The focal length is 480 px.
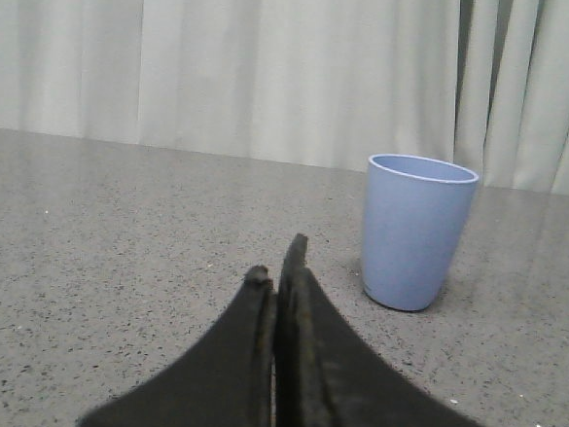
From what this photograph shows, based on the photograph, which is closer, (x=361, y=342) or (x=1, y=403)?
(x=361, y=342)

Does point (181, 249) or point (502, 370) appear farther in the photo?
point (181, 249)

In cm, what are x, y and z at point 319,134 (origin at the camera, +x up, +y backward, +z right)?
(13.0, -78.3, 5.8)

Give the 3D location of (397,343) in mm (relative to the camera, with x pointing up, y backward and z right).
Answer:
(-86, -321, 75)

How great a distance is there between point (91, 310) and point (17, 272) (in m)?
0.08

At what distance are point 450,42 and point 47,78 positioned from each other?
0.63m

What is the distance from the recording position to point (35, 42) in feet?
2.38

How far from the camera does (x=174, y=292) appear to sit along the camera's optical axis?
0.35 m

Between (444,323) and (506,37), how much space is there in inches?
22.67

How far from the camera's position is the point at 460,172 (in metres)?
0.36

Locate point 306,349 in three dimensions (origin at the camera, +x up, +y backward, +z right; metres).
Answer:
(-0.023, -0.082, 0.004)

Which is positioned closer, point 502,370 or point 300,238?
point 300,238

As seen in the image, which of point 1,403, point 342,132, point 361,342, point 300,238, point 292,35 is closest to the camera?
point 361,342

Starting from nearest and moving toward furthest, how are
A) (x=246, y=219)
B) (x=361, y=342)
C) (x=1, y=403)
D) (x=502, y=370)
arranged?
(x=361, y=342)
(x=1, y=403)
(x=502, y=370)
(x=246, y=219)

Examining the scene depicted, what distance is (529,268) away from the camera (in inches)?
18.80

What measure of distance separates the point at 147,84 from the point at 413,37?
16.62 inches

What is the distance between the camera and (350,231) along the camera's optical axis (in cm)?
51.7

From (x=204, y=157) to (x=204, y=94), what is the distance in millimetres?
99

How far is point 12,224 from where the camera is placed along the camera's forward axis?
1.398ft

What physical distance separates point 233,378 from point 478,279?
412 millimetres

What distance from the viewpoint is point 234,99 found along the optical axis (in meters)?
0.76

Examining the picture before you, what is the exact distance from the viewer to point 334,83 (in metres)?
0.75

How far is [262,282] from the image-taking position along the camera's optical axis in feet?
0.37
